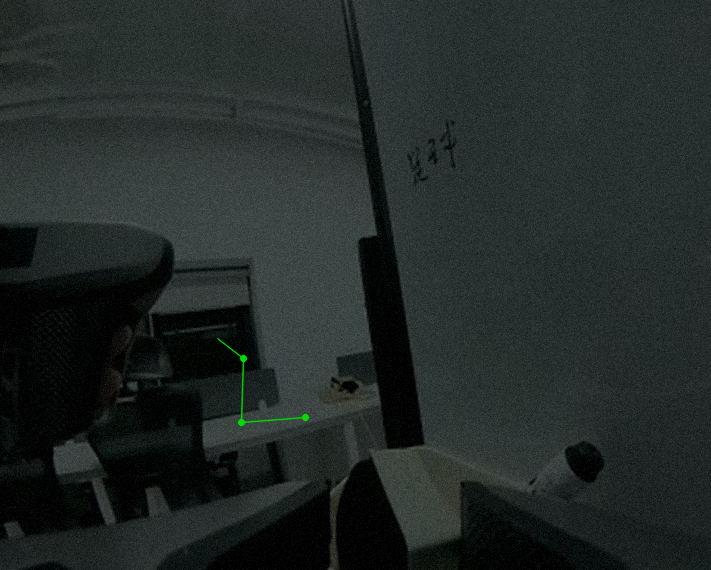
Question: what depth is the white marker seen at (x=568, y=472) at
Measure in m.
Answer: 0.083m

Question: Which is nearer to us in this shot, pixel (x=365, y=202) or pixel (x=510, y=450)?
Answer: pixel (x=510, y=450)

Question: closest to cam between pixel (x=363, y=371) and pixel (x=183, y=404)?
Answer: pixel (x=183, y=404)

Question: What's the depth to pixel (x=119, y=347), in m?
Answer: 0.134m

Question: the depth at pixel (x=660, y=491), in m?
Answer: 0.059m

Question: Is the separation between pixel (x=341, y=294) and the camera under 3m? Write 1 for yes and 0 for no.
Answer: 1

